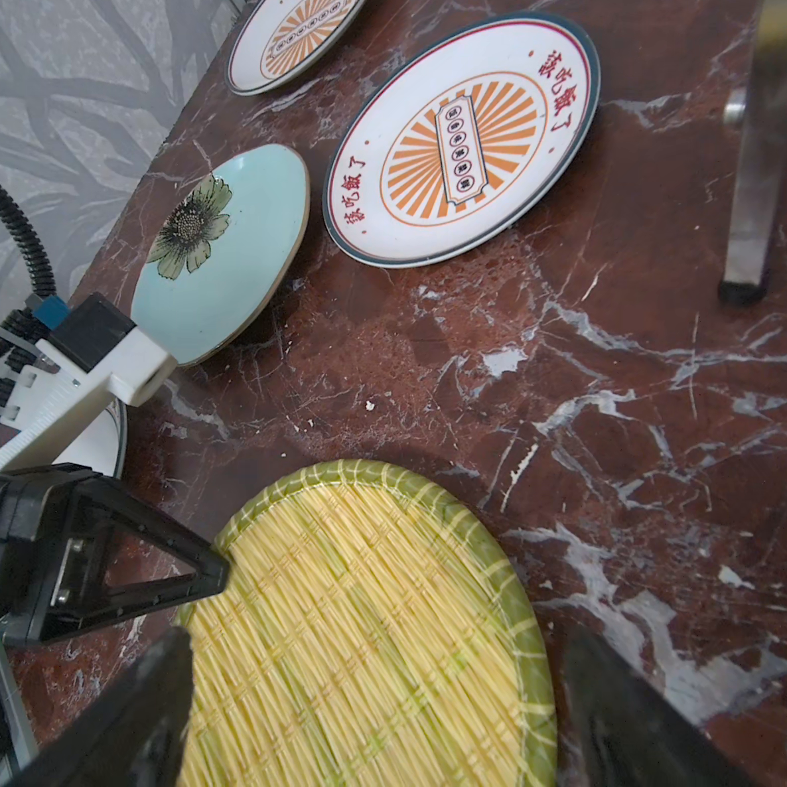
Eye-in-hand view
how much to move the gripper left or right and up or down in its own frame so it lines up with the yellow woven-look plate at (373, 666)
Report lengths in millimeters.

Left: 1 mm / down: 96 mm.

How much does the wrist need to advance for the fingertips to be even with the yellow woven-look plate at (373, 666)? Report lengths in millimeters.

60 mm.

